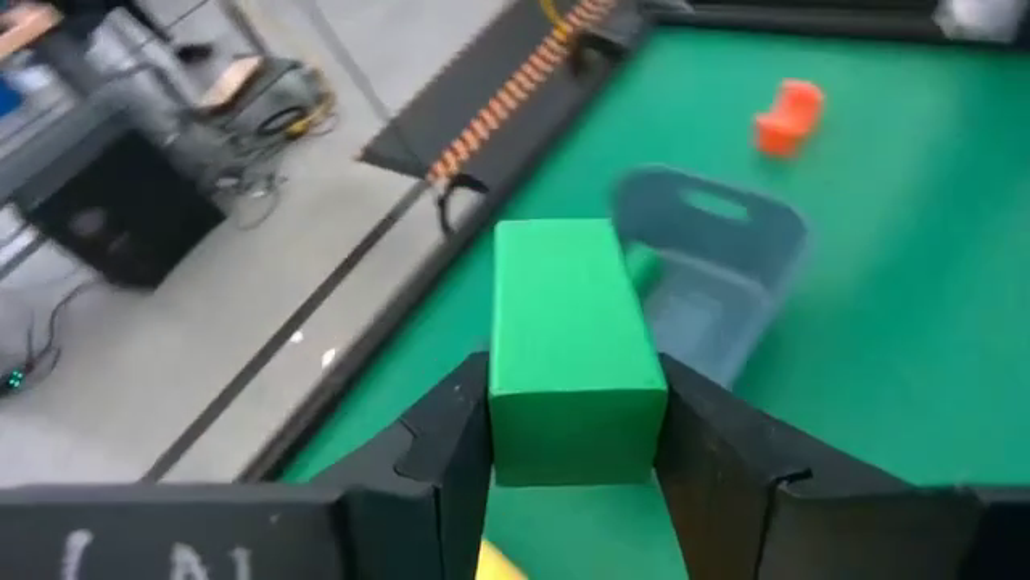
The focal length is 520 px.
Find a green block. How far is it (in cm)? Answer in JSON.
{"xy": [576, 379], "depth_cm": 8.8}
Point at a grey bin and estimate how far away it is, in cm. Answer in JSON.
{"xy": [725, 234], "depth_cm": 38.3}
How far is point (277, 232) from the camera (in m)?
2.175
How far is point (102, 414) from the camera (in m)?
1.806
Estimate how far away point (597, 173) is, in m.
0.526
